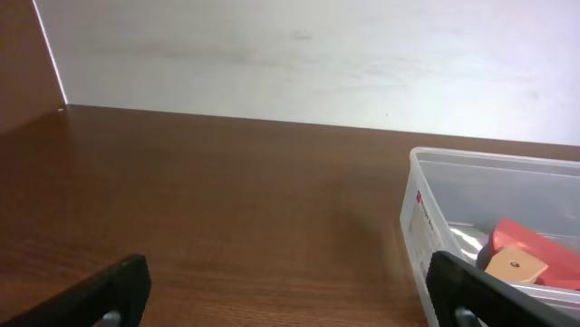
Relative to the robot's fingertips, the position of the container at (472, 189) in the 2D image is higher.
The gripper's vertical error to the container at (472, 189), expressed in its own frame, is 10.6 cm down.
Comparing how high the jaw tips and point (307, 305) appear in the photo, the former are higher.
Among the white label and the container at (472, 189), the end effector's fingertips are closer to the white label.
